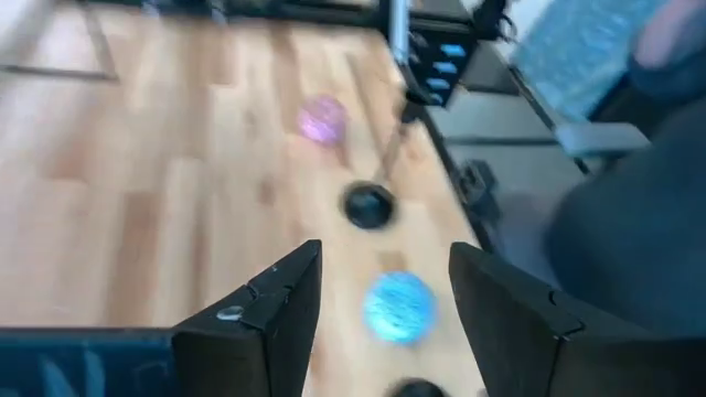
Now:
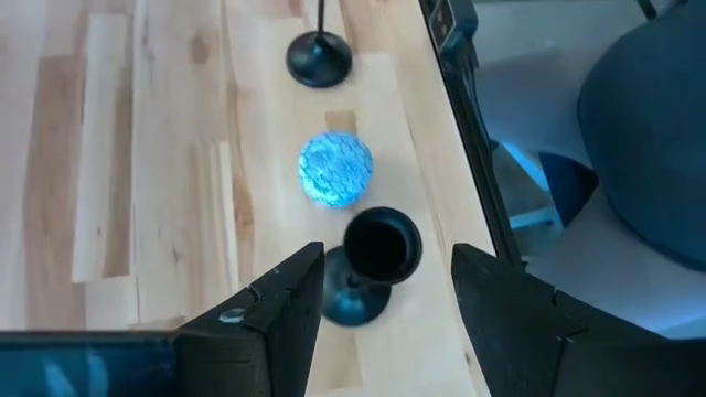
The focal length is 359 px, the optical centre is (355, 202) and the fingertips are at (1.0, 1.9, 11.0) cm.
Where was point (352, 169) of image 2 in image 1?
[420, 306]
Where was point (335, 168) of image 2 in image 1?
[406, 305]
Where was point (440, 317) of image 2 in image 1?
out of view
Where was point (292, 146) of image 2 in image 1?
[353, 282]
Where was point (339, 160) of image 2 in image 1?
[409, 298]
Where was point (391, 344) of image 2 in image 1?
out of view
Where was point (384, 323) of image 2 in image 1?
out of view
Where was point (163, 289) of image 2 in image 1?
out of view
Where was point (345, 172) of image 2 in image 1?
[414, 309]
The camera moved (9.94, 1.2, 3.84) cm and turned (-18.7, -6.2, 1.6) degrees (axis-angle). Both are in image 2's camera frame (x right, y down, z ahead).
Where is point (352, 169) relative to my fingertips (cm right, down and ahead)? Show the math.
Match in image 1: (420, 306)
Lens distortion: small
Without the rotation = (420, 306) rotated by (18.7, 6.2, -1.6) degrees = (459, 185)
Parallax in x = 459 − 352 = 107 px
Pixels from centre = 459 − 355 = 104 px
Depth = (focal length × move right − pixels from centre × move ahead) / parallax = (359 × 9.94 − 104 × 3.84) / 107 = (3568.46 − 399.36) / 107 = 3169.1 / 107 = 29.6 cm
Right of the camera = (x − centre x) × depth / focal length = (352 − 355) × 29.6 / 359 = -0.2 cm
Down from the camera = (y − centre y) × depth / focal length = (169 − 202) × 29.6 / 359 = -2.7 cm
From the fingertips = (right, down, depth) − fingertips = (-0.2, -2.7, 29.6) − (1.0, 1.9, 11.0) = (-1.2, -4.6, 18.6) cm
Is that point where the fingertips would close? no
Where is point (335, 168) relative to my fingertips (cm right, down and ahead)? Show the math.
Match in image 1: (406, 305)
Lens distortion: small
Without the rotation = (406, 305) rotated by (18.7, 6.2, -1.6) degrees = (445, 184)
Parallax in x = 445 − 335 = 110 px
Pixels from centre = 445 − 355 = 90 px
Depth = (focal length × move right − pixels from centre × move ahead) / parallax = (359 × 9.94 − 90 × 3.84) / 110 = (3568.46 − 345.6) / 110 = 3222.86 / 110 = 29.3 cm
Right of the camera = (x − centre x) × depth / focal length = (335 − 355) × 29.3 / 359 = -1.6 cm
Down from the camera = (y − centre y) × depth / focal length = (168 − 202) × 29.3 / 359 = -2.8 cm
From the fingertips = (right, down, depth) − fingertips = (-1.6, -2.8, 29.3) − (1.0, 1.9, 11.0) = (-2.6, -4.7, 18.3) cm
Is that point where the fingertips would close? no
